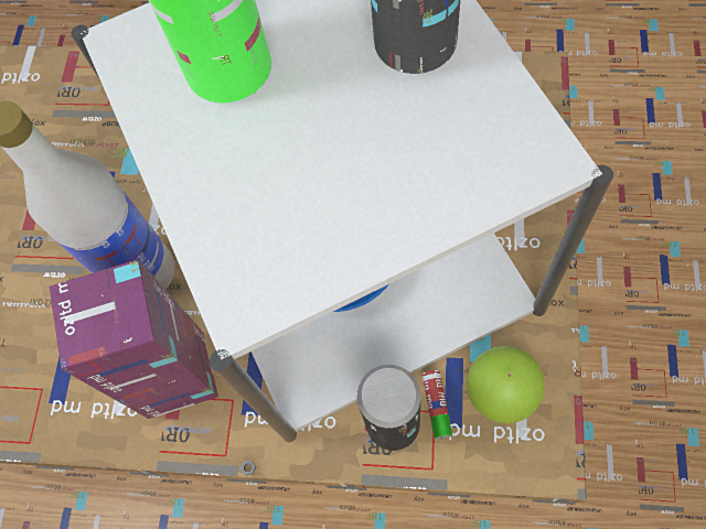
Operator: distance camera the battery seen at (x=437, y=405)
[mm] Leave out the unit.
Robot: 725
Operator: How far does the camera sit from the bottle seen at (x=77, y=198)? [mm] Leave out the unit.
Robot: 623
Operator: Need the closer of point (x=630, y=384) and the can seen at (x=391, y=406) to the camera.
Robot: can seen at (x=391, y=406)
Operator: How far from the camera would you say point (x=151, y=205) is? [mm] Leave out the unit.
Robot: 855
Operator: Point (x=444, y=259) or point (x=406, y=53): which one is nearer the camera?
Robot: point (x=406, y=53)
Operator: What is the depth value of the box seen at (x=131, y=341)? [mm] Leave out the unit.
Robot: 576
